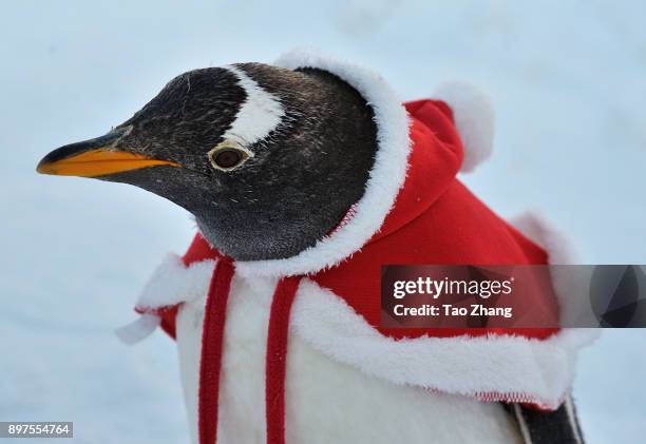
the white fur pom-pom @ [470, 120] camera depth = 65.2 centimetres
the spot at [501, 359] z distance from camera = 53.9 centimetres
depth reading for the spot at [407, 173] = 54.7 centimetres
